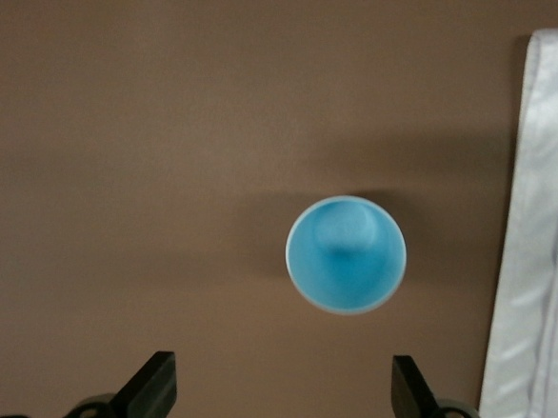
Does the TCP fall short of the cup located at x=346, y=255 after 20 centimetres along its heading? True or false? false
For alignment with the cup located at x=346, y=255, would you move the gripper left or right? right
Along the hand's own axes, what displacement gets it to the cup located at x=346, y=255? right 4.3 centimetres / up 2.9 centimetres / forward 15.7 centimetres
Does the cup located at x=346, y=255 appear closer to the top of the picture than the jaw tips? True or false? true
